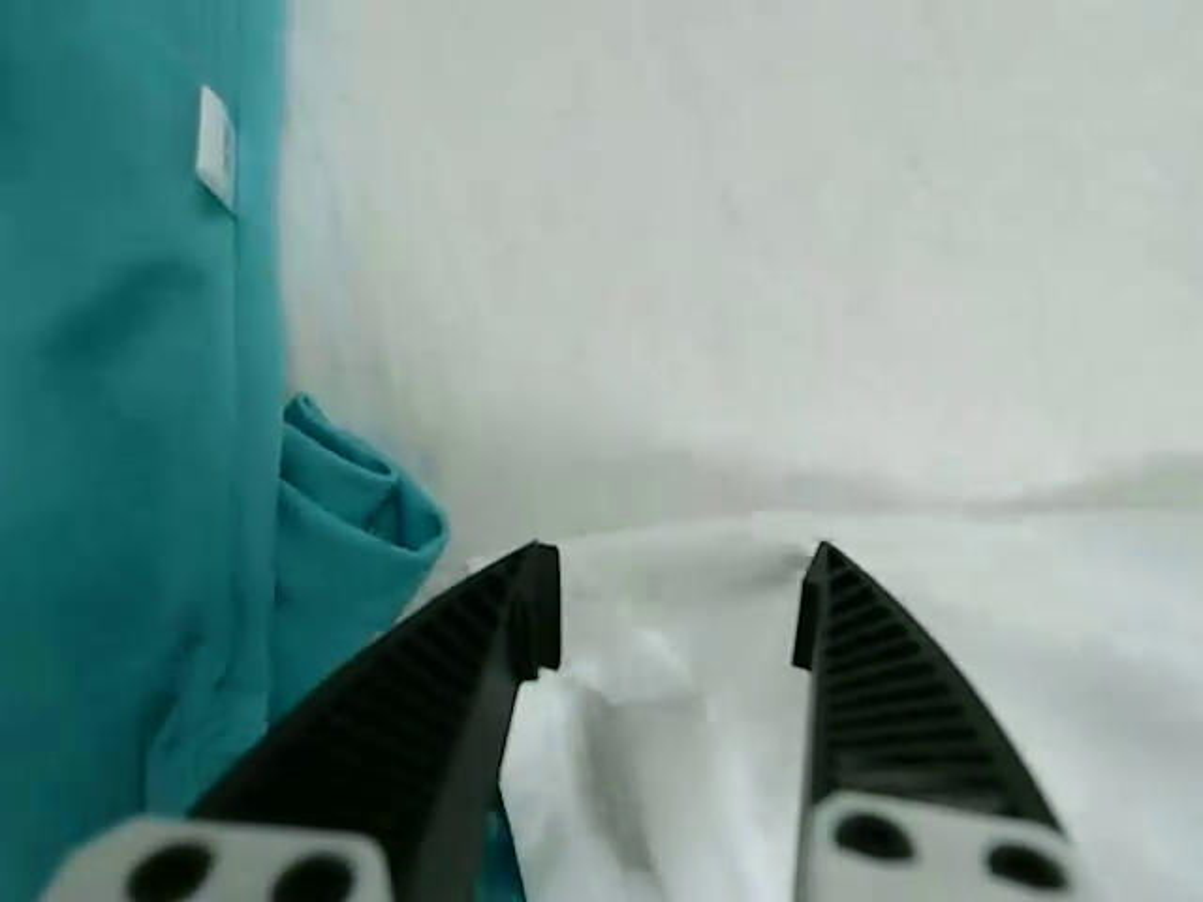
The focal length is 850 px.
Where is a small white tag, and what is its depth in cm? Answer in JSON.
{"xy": [218, 149], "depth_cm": 13.9}
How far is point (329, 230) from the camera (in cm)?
14.5
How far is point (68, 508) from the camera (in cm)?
13.7
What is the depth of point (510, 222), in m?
0.14
